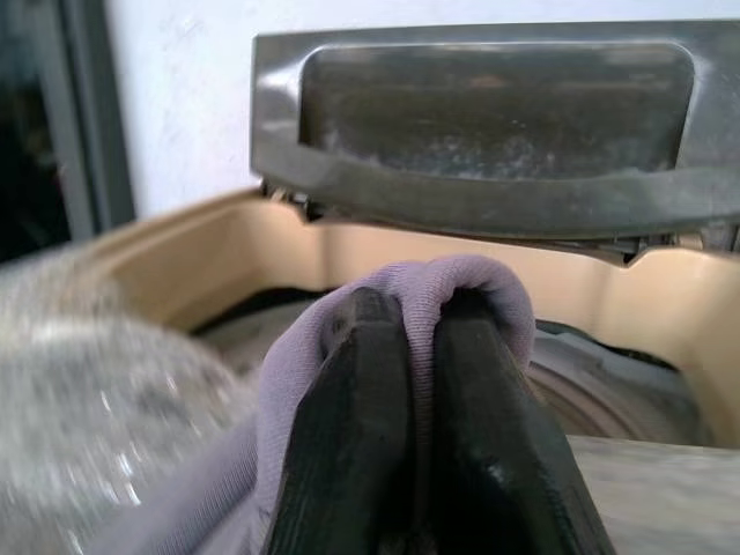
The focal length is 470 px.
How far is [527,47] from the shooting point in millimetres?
360

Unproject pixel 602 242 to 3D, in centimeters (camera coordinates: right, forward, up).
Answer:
(18.2, 38.3, 2.5)

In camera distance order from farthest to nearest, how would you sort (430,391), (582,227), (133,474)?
(582,227) → (133,474) → (430,391)

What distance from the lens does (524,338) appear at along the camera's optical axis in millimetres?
88

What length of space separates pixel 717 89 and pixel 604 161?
0.081 meters

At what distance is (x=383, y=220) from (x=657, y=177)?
0.720ft

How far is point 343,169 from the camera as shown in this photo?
1.436ft

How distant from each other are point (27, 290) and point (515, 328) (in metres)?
0.246

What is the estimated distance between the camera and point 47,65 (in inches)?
24.73

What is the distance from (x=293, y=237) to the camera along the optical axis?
45.6 centimetres

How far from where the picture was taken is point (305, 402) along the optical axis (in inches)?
2.52

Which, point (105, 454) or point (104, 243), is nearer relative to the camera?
point (105, 454)

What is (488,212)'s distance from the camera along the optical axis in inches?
15.77

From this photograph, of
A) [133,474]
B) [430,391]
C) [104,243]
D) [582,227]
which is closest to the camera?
[430,391]

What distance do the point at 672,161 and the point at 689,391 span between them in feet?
0.571

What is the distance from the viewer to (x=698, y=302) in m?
0.353

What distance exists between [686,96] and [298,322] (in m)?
0.367

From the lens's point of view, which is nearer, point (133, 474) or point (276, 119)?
point (133, 474)

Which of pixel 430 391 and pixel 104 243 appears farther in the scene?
pixel 104 243

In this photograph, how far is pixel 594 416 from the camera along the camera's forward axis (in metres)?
0.379

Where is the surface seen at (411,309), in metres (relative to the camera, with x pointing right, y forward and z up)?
(0.006, 0.080, -0.006)

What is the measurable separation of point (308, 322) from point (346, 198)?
0.361 m

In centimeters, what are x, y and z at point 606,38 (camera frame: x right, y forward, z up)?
(16.3, 33.8, 16.7)
